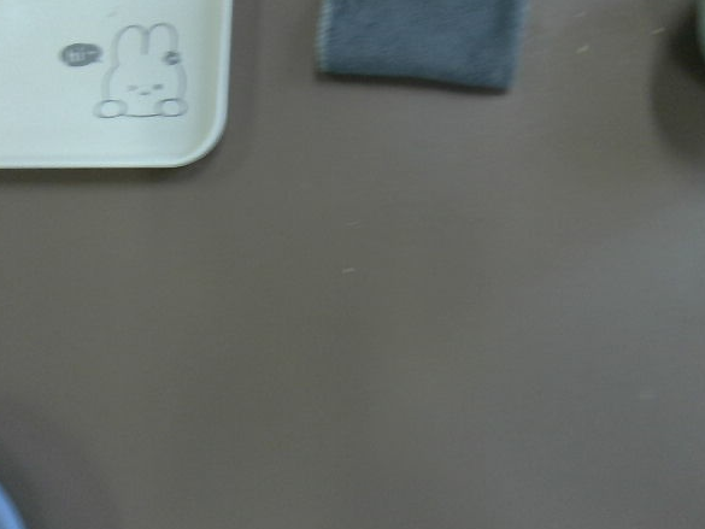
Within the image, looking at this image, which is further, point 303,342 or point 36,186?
point 36,186

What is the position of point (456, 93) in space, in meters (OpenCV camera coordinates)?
(0.064, -0.105, 0.344)

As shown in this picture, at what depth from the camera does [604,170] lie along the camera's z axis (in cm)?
33.2

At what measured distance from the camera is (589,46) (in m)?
0.339

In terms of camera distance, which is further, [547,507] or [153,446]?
[153,446]

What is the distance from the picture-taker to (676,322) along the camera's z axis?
321 mm

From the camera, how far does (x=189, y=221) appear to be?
35.1cm

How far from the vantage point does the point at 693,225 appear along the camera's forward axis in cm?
32.5

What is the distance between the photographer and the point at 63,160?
0.354 metres

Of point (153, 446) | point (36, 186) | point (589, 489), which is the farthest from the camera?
point (36, 186)

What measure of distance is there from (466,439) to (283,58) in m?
0.260

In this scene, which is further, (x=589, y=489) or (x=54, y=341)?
(x=54, y=341)

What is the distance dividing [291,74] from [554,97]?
16.4 centimetres

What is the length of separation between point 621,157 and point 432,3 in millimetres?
147

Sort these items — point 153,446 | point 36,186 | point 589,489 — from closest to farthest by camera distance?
1. point 589,489
2. point 153,446
3. point 36,186

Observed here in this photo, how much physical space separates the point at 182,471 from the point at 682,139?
0.359m

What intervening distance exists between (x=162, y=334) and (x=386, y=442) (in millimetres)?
152

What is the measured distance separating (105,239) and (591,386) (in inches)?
12.18

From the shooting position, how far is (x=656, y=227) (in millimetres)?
327

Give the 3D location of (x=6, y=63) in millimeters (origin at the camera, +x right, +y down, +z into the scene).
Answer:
(-231, -135, 371)

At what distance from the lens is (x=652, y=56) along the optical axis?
1.098 ft

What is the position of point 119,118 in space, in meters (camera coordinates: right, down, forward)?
(-0.150, -0.094, 0.359)

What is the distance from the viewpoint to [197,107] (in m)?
0.355
